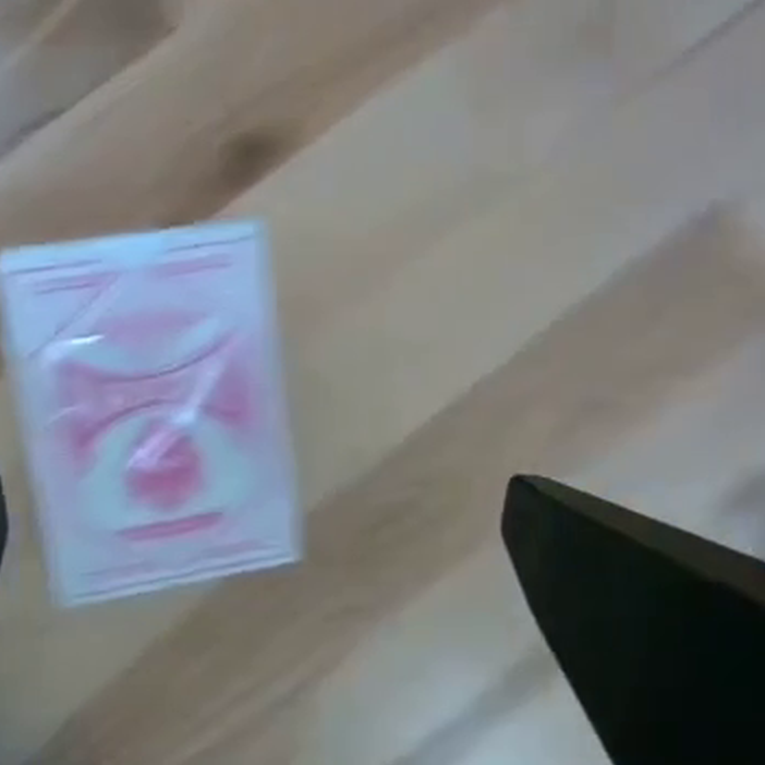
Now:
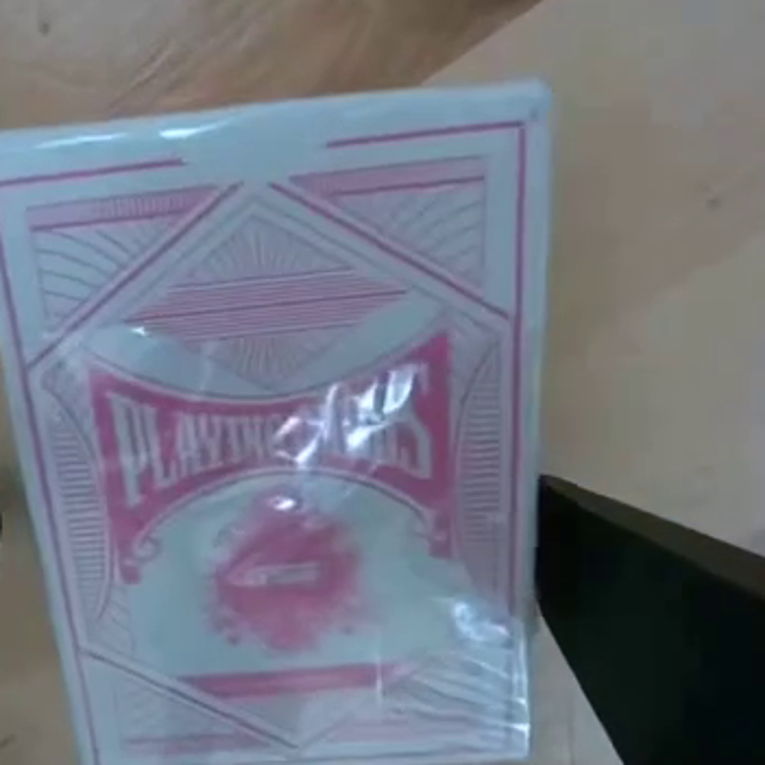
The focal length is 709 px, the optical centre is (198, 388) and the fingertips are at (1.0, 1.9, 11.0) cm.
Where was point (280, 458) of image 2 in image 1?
[156, 402]
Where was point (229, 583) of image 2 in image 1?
[135, 472]
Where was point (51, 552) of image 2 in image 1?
[45, 465]
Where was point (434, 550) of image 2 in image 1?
[237, 447]
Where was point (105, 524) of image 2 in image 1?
[68, 443]
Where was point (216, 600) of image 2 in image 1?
[128, 483]
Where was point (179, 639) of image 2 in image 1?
[110, 509]
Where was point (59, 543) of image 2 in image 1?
[45, 456]
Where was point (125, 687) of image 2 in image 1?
[82, 542]
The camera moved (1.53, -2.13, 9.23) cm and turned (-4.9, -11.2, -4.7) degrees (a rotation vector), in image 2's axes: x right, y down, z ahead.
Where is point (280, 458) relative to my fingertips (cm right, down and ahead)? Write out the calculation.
Match in image 1: (156, 402)
Lens distortion: small
Without the rotation = (156, 402) rotated by (4.9, 11.2, 4.7) degrees = (297, 343)
Disparity in y = 343 - 458 = -115 px
Pixels from centre = 343 - 388 = -45 px
Depth = (focal length * move down - pixels from centre * move ahead) / disparity = (709 * (-2.13) - (-45) * 9.23) / (-115) = (-1510.17 - (-415.35)) / (-115) = -1094.82 / (-115) = 9.5 cm
Right of the camera = (x - centre x) * depth / focal length = (280 - 198) * 9.5 / 709 = 1.1 cm
Down from the camera = (y - centre y) * depth / focal length = (458 - 388) * 9.5 / 709 = 0.9 cm
Offset = (right, down, depth) - fingertips = (1.1, 0.9, 9.5) - (1.0, 1.9, 11.0) = (0.1, -1.0, -1.5) cm
Between the fingers? maybe
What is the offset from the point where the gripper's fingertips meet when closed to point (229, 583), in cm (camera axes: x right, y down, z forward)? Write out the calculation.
Match in image 1: (135, 472)
Lens distortion: small
Without the rotation = (135, 472) rotated by (4.9, 11.2, 4.7) degrees = (270, 411)
Disparity in y = 411 - 583 = -172 px
Pixels from centre = 411 - 388 = 23 px
Depth = (focal length * move down - pixels from centre * move ahead) / disparity = (709 * (-2.13) - 23 * 9.23) / (-172) = (-1510.17 - 212.29) / (-172) = -1722.46 / (-172) = 10.0 cm
Right of the camera = (x - centre x) * depth / focal length = (229 - 198) * 10.0 / 709 = 0.4 cm
Down from the camera = (y - centre y) * depth / focal length = (583 - 388) * 10.0 / 709 = 2.8 cm
Offset = (right, down, depth) - fingertips = (0.4, 2.8, 10.0) - (1.0, 1.9, 11.0) = (-0.6, 0.9, -1.0) cm
Between the fingers? yes
